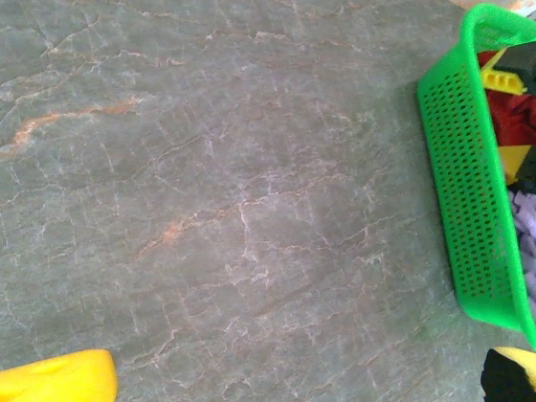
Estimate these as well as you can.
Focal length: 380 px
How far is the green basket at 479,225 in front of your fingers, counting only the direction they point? Looks like 0.286 m.
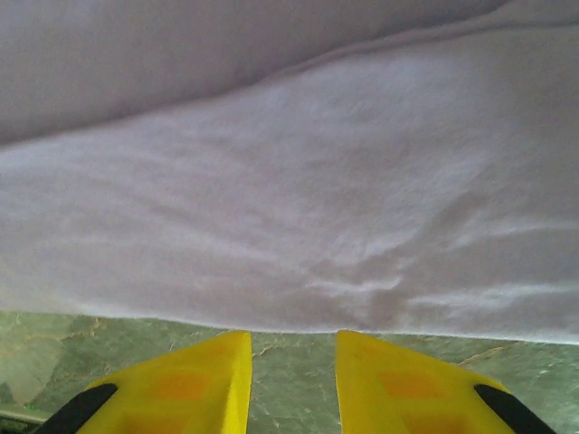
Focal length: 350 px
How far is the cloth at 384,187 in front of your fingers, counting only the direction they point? Looks like 0.033 m.
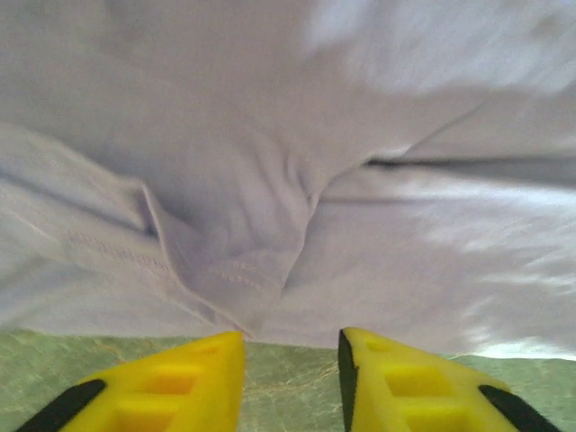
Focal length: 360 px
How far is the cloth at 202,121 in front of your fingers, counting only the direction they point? Looks like 0.077 m.
